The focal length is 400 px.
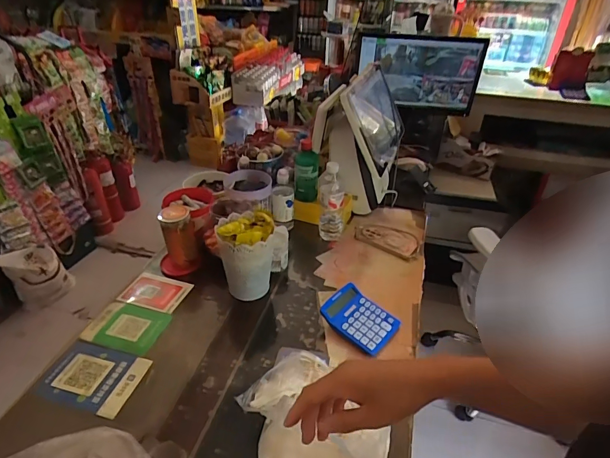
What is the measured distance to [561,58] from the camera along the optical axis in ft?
6.25

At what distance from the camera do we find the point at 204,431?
2.239 feet

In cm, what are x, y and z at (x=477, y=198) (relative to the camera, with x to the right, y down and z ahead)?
(76.0, -13.5, 177.7)

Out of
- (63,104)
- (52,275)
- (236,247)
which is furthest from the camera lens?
(63,104)

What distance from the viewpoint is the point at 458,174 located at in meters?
1.84

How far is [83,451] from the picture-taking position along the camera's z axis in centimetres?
39.5

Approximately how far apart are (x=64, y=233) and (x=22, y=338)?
635 mm

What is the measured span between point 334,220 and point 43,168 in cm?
171.8

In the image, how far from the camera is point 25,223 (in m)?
1.95

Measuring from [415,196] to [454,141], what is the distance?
520 mm

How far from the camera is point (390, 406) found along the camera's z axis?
37.6 centimetres

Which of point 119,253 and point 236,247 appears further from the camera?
point 119,253

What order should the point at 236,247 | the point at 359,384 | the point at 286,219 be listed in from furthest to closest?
the point at 286,219 > the point at 236,247 > the point at 359,384

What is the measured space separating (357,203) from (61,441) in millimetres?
967

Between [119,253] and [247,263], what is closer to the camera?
[247,263]

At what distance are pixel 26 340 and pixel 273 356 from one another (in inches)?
59.15

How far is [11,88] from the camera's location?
195.8 cm

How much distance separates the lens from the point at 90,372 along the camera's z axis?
2.559 ft

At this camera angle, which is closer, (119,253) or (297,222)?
(297,222)

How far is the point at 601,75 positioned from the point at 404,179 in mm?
1233

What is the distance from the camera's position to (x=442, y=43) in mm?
1596

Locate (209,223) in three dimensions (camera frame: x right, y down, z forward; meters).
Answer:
(-0.249, -0.014, 1.051)

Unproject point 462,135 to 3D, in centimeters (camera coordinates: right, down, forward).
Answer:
(70.7, -41.9, 181.4)
